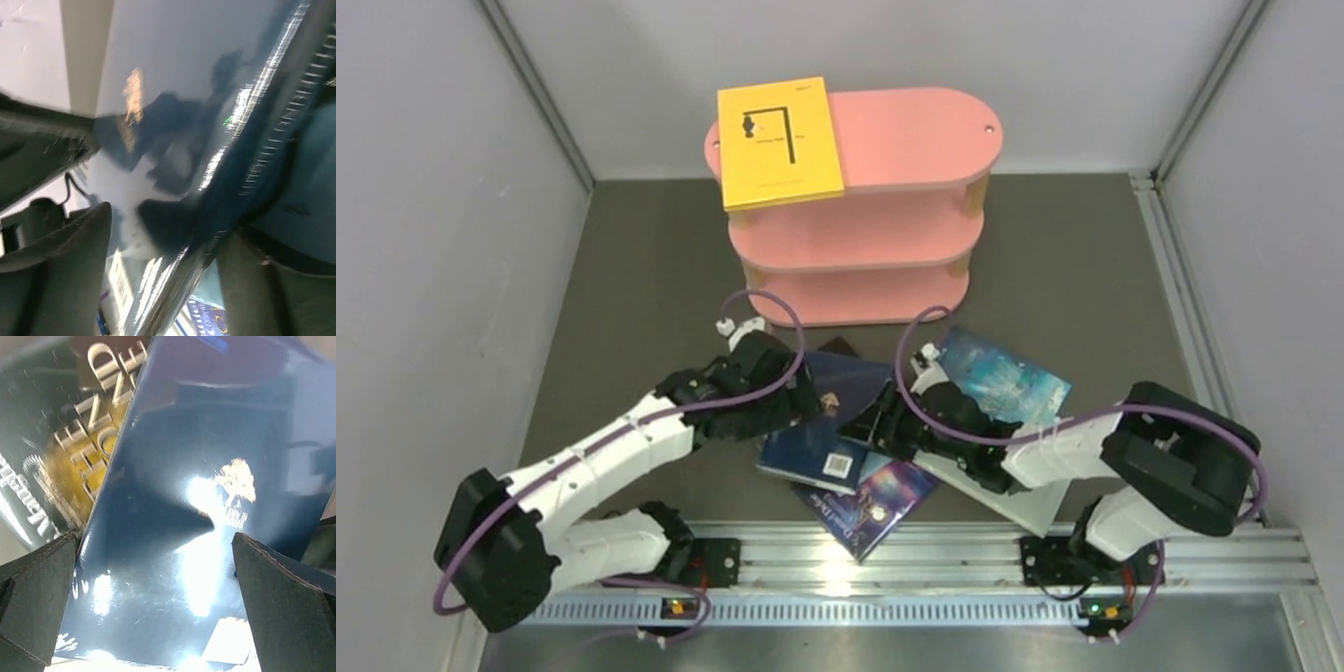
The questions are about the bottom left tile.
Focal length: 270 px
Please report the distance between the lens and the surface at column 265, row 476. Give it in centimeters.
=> 15.7
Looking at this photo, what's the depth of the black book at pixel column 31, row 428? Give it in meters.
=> 0.141
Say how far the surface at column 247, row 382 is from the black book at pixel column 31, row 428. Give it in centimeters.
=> 11.6
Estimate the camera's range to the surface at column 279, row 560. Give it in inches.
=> 4.0
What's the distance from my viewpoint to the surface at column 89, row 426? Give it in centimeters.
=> 15.0
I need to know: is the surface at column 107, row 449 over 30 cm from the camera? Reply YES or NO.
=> NO
